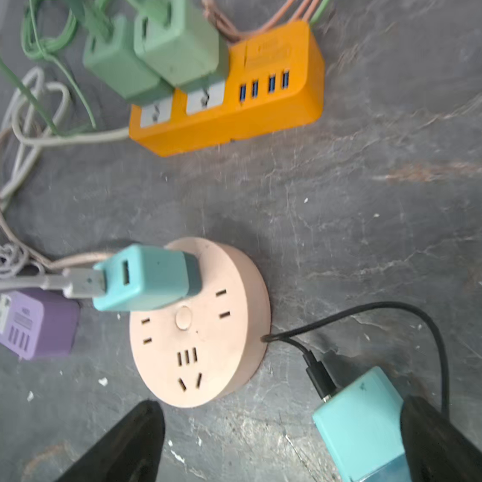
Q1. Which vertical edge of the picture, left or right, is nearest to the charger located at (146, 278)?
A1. left

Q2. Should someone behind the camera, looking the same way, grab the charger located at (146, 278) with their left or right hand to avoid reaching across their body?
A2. left

